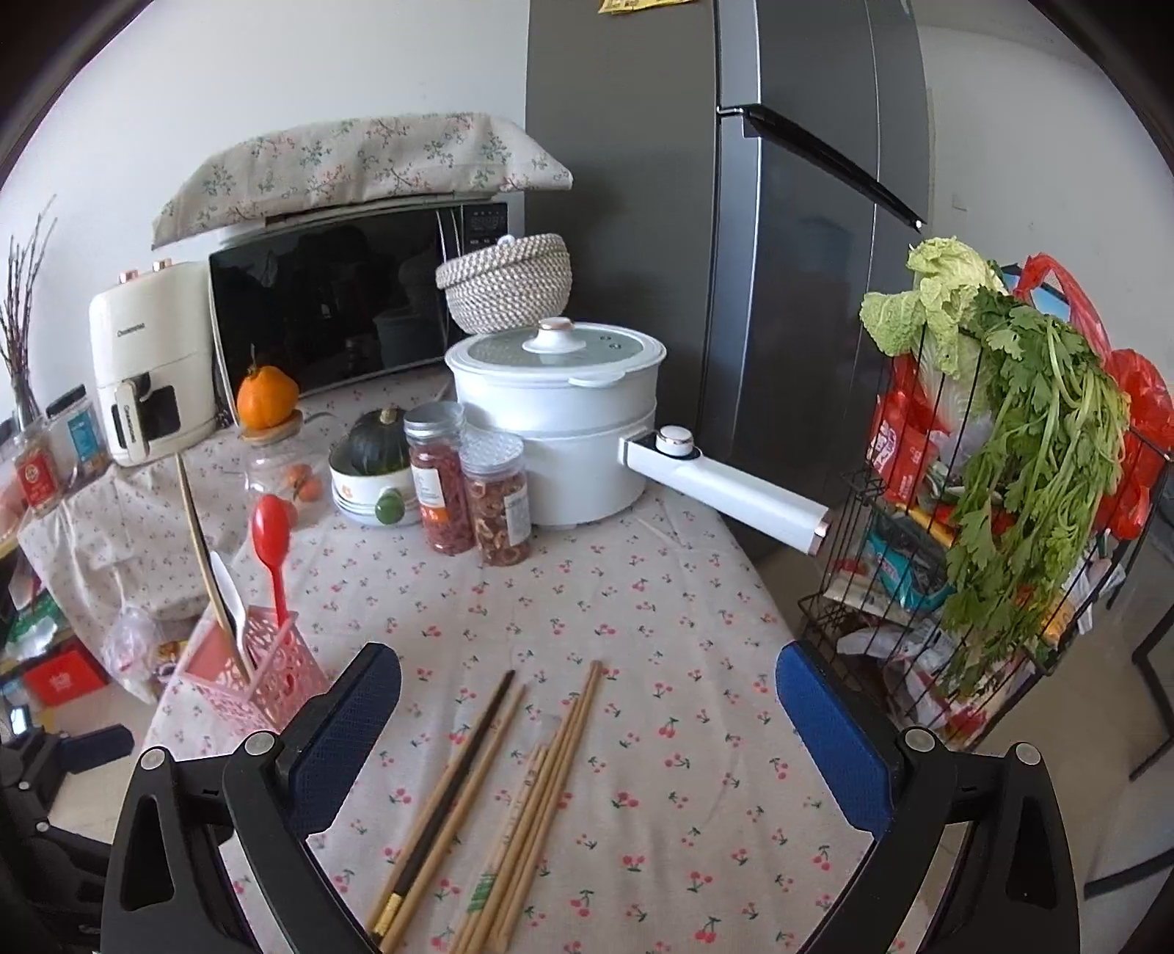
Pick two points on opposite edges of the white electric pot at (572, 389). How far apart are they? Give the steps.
Actual size ~ 18.8 cm
Edge pixels: (630, 504), (647, 336)
Apparent size = sqrt((647 - 630)**2 + (504 - 336)**2) = 169 px
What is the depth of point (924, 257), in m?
0.229
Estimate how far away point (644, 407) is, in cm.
44.1
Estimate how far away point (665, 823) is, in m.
0.234
